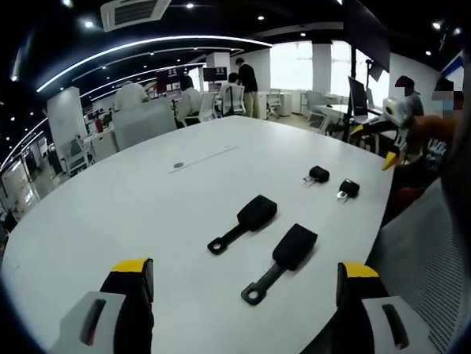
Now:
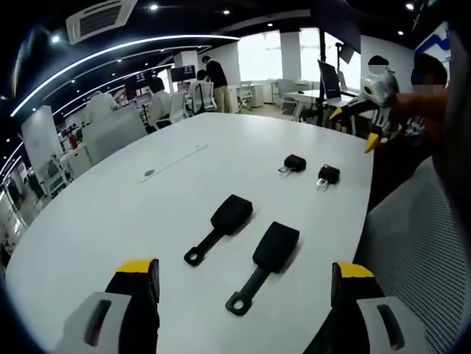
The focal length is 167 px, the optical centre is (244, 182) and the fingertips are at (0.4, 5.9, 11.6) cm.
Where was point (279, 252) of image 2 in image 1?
[296, 252]
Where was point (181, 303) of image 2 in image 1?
[199, 288]
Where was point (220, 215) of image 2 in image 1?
[246, 212]
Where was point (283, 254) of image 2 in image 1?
[300, 254]
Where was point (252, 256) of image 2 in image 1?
[272, 253]
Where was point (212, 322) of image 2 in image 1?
[226, 308]
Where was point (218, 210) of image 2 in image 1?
[245, 207]
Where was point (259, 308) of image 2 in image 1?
[272, 300]
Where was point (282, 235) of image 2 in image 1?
[301, 237]
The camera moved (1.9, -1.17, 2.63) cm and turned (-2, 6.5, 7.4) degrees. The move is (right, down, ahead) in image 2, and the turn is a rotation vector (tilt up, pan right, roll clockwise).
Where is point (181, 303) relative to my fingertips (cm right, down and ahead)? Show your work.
Match in image 1: (199, 288)
Lens distortion: too large to triangulate
Depth ≈ 18.7 cm
Right of the camera ≈ -9.3 cm
Down from the camera ≈ 18.0 cm
Offset = (right, down, depth) − fingertips = (-9.3, 18.0, 18.7) − (0.4, 5.9, 11.6) = (-9.7, 12.1, 7.1) cm
Between the fingers? no
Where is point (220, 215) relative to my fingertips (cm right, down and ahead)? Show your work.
Match in image 1: (246, 212)
Lens distortion: too large to triangulate
Depth ≈ 29.3 cm
Right of the camera = (x − centre x) × depth / focal length = (220 − 244) × 29.3 / 167 = -4.2 cm
Down from the camera = (y − centre y) × depth / focal length = (215 − 182) × 29.3 / 167 = 5.8 cm
Offset = (right, down, depth) − fingertips = (-4.2, 5.8, 29.3) − (0.4, 5.9, 11.6) = (-4.6, -0.1, 17.7) cm
Between the fingers? no
